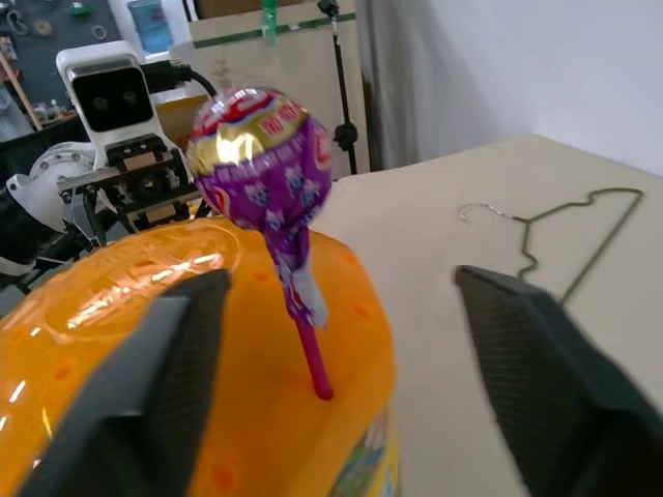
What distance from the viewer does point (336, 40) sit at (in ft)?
3.038

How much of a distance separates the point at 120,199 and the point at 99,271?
0.116 meters

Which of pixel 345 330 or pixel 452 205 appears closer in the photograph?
pixel 345 330

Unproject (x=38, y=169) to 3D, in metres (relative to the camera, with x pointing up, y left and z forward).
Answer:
(0.067, 0.245, 0.349)

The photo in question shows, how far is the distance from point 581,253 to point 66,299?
0.465m

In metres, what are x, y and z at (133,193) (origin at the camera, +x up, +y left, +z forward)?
(0.034, 0.119, 0.254)

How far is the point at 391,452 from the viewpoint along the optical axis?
13.1 centimetres

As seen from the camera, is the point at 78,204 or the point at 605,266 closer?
the point at 78,204

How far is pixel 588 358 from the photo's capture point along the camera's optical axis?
0.065 metres

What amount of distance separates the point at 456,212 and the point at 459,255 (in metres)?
0.105

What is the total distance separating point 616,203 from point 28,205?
0.632 m

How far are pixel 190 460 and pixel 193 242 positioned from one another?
0.324 feet

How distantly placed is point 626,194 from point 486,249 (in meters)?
0.216

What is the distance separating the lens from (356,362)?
10.9cm

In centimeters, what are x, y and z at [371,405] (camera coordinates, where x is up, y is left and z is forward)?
(-4.2, -1.3, 10.9)

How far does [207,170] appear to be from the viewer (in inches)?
3.22

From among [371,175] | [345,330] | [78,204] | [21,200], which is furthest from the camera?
[371,175]

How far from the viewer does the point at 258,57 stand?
3.156 feet

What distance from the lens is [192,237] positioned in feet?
0.526

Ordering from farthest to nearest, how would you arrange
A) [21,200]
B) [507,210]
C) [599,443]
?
1. [507,210]
2. [21,200]
3. [599,443]

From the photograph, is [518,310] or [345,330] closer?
[518,310]

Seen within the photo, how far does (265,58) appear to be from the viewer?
96.6 centimetres

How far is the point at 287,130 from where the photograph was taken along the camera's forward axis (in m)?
0.080
